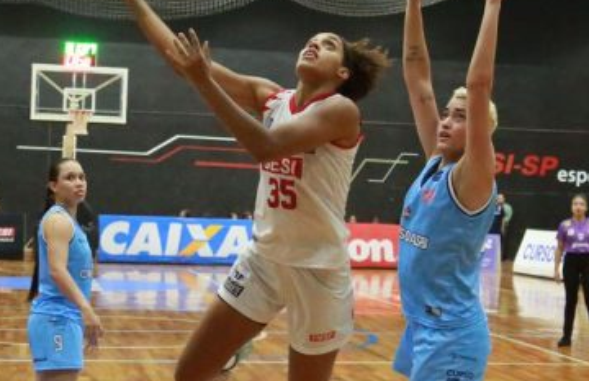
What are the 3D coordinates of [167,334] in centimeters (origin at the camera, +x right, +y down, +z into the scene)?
(-135, 154, 1346)

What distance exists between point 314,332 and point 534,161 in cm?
2557

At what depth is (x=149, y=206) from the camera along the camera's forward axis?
28.0 meters

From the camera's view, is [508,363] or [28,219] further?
[28,219]

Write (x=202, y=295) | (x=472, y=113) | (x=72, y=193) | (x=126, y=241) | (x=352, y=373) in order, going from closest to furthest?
(x=472, y=113) → (x=72, y=193) → (x=352, y=373) → (x=202, y=295) → (x=126, y=241)

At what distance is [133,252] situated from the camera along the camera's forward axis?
24.4 metres

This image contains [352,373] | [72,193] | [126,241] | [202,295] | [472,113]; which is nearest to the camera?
[472,113]

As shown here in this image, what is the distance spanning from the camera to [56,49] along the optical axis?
91.7 ft

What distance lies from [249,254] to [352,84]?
0.76m

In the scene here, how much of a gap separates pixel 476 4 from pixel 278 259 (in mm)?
25153

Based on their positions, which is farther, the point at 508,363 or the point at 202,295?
the point at 202,295

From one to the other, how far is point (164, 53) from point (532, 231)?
2198 cm

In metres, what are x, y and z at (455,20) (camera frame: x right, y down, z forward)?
(3.80, -4.02, 29.13)

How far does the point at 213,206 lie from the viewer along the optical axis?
28.2 meters

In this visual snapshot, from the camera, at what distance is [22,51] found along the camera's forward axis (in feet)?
91.0

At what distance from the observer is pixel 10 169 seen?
27404mm

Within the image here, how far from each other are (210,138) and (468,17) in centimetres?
675

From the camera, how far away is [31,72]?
27644 mm

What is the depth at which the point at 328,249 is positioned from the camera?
4.69 metres

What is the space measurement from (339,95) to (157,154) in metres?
23.7

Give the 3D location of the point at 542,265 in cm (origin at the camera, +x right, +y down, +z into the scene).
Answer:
(496, 151, 2463)

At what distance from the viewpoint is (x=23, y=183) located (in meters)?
27.4

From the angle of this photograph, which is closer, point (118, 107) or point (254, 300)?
point (254, 300)
